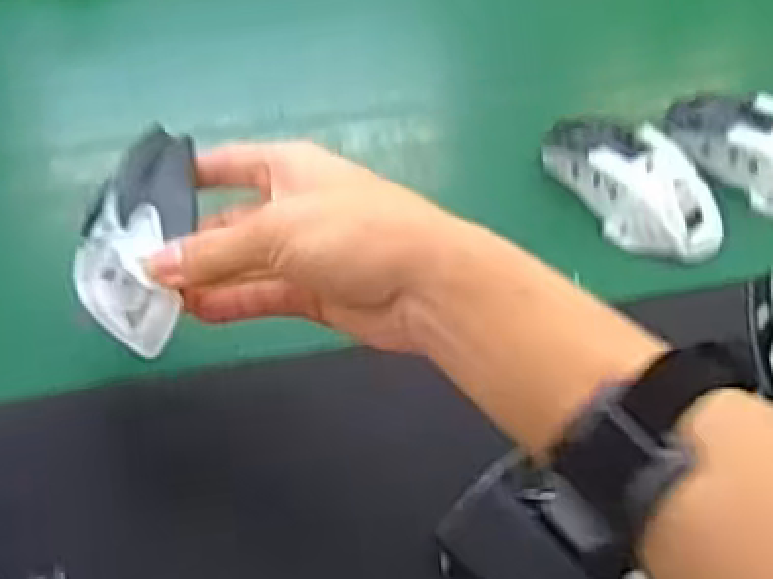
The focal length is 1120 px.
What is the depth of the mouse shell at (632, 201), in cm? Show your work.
Edges: (575, 118), (703, 263)
True span ≈ 11.4 cm
Span in the image = √((703 − 575)² + (263 − 118)²) = 193 px
Distance = focal length × true span / span in the image = 1120 × 11.4 / 193 = 66.2 cm
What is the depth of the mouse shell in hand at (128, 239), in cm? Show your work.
Edges: (159, 125), (120, 345)
True span ≈ 9.6 cm
Span in the image = √((159 − 120)² + (345 − 125)²) = 223 px
Distance = focal length × true span / span in the image = 1120 × 9.6 / 223 = 48.2 cm
